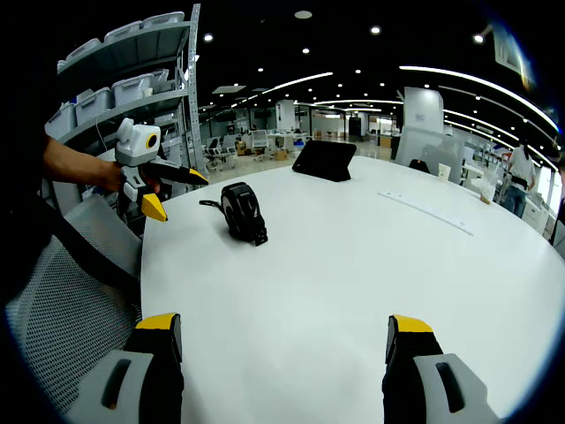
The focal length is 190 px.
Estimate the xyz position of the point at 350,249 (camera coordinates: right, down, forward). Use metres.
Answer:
(0.100, 0.039, 0.269)

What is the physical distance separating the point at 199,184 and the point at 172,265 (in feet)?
0.521

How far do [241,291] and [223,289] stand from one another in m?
0.025

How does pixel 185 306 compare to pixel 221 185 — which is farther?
pixel 221 185

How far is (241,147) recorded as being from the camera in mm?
4624

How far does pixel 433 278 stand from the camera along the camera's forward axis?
19.5 cm

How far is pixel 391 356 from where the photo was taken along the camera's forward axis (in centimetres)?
6.7

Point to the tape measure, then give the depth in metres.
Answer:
[243,211], 0.286 metres

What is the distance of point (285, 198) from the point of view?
1.476 ft

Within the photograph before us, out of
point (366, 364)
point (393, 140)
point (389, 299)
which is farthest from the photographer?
point (393, 140)

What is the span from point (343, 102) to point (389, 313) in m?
6.232

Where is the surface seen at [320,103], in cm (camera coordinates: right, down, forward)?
(109.0, -373.8, 487.4)

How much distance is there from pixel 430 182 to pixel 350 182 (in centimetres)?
38.5

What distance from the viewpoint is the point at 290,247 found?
0.283 m

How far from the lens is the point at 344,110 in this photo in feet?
15.832

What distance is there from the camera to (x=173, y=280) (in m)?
0.226

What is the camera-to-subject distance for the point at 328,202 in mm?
417

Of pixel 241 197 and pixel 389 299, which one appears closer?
pixel 389 299
